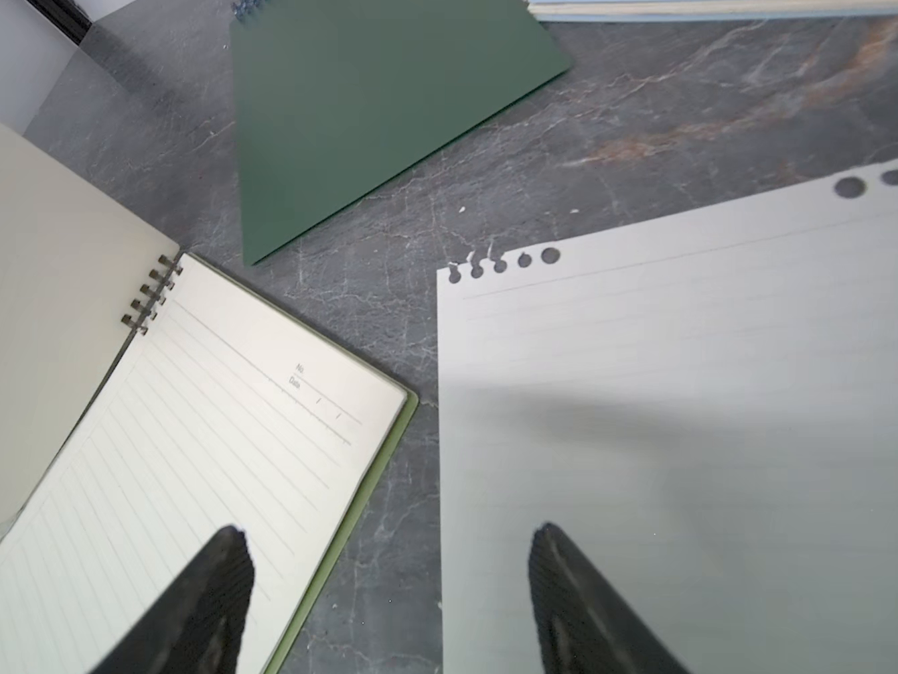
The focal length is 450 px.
fingertip distance (the dark green notebook at 395,42) - 10 inches
the top lined page at 238,421 left-right relation to gripper - left
end effector to the top lined page at 238,421 axial - 4 inches
